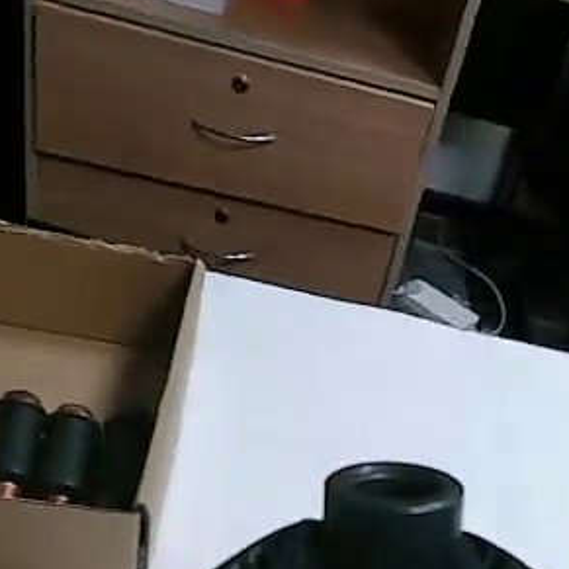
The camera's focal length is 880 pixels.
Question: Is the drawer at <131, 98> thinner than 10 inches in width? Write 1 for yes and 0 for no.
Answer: 1

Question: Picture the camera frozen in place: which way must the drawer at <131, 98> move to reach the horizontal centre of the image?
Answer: Right

